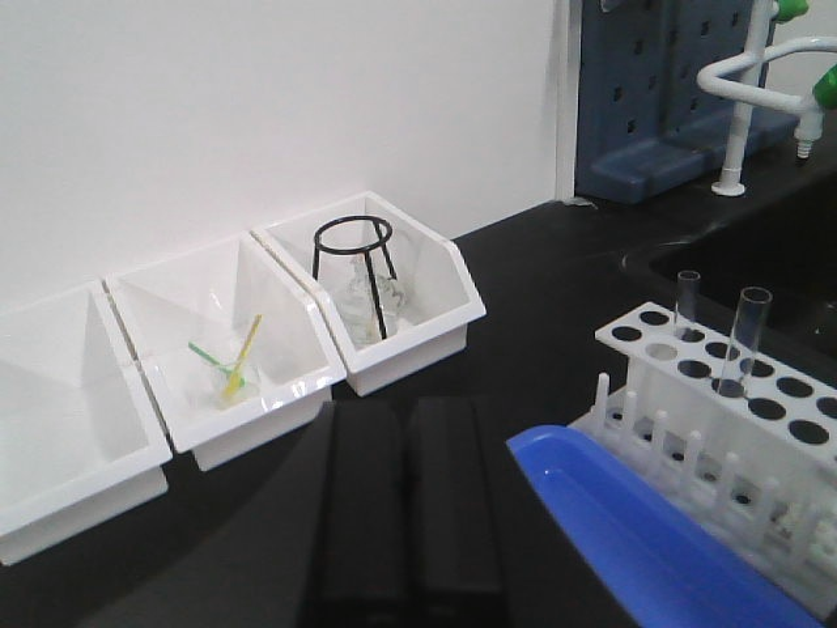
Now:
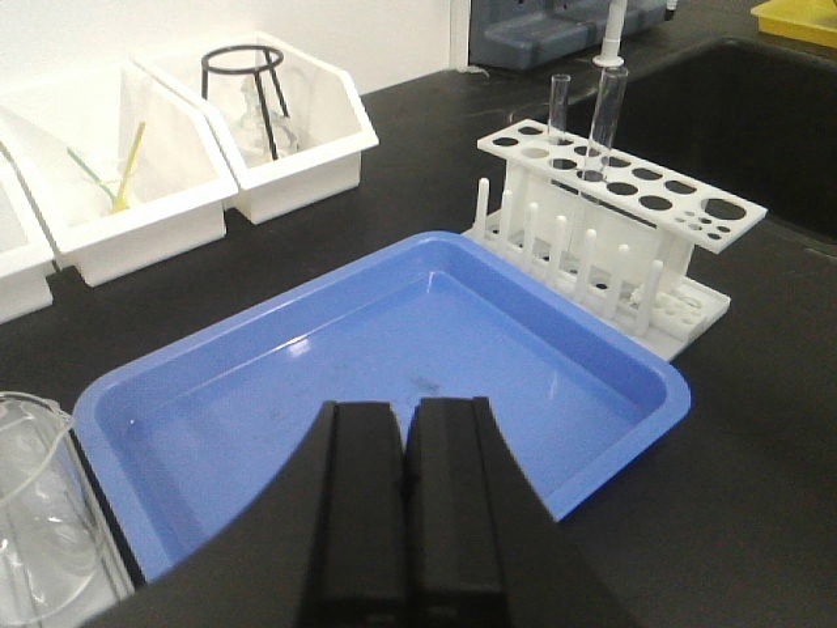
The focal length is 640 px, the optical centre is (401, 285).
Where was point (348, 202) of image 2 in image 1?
[454, 368]
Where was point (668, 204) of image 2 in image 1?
[825, 435]
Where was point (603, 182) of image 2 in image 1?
[744, 398]
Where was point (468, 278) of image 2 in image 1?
[589, 484]
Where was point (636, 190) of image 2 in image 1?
[783, 411]
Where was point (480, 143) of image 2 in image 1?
[598, 333]
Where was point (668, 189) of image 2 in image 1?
[822, 410]
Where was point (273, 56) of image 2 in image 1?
[383, 229]
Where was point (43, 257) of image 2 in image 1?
[162, 458]
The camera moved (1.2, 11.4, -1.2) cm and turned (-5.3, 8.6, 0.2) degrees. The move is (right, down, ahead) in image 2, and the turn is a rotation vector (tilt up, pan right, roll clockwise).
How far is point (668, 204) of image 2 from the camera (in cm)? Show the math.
In image 1: (825, 435)
Lens distortion: small
Corrected for the turn = (825, 435) rotated by (5.3, -8.6, -0.2) degrees = (693, 363)
Disparity in y = 363 − 204 = 159 px
Pixels from centre = 363 − 285 = 78 px
Depth = (focal length × move down − pixels from centre × move ahead) ÷ disparity = (640 × 11.4 − 78 × (-1.2)) ÷ 159 = (7296 − (-93.6)) ÷ 159 = 7389.6 ÷ 159 = 46.5 cm
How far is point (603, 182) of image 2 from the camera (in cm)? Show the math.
In image 1: (744, 398)
Lens distortion: small
Corrected for the turn = (744, 398) rotated by (5.3, -8.6, -0.2) degrees = (626, 331)
Disparity in y = 331 − 182 = 149 px
Pixels from centre = 331 − 285 = 46 px
Depth = (focal length × move down − pixels from centre × move ahead) ÷ disparity = (640 × 11.4 − 46 × (-1.2)) ÷ 149 = (7296 − (-55.2)) ÷ 149 = 7351.2 ÷ 149 = 49.3 cm
